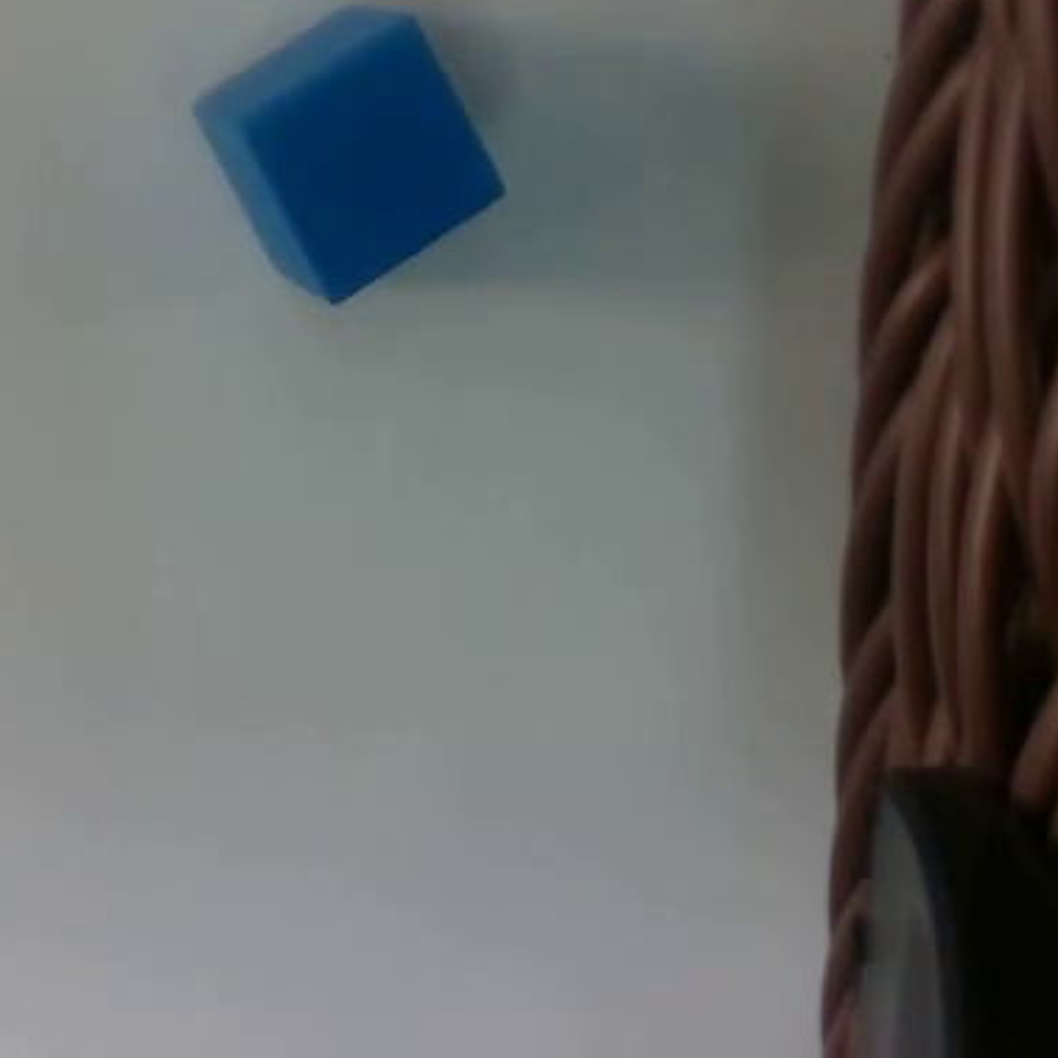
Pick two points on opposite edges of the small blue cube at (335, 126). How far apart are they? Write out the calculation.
Real size ~ 3.7 cm
Edges: (286, 44), (413, 255)
Apparent size = sqrt((413 - 286)**2 + (255 - 44)**2) = 246 px
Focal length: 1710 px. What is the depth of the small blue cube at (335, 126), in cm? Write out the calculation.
Depth = focal length * real size / apparent size = 1710 * 3.7 / 246 = 25.7 cm
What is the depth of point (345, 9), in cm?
26.0
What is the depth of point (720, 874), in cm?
31.4
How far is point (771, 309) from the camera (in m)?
0.293
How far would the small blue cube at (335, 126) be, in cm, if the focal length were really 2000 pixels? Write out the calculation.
Depth = focal length * real size / apparent size = 2000 * 3.7 / 246 = 30.1 cm
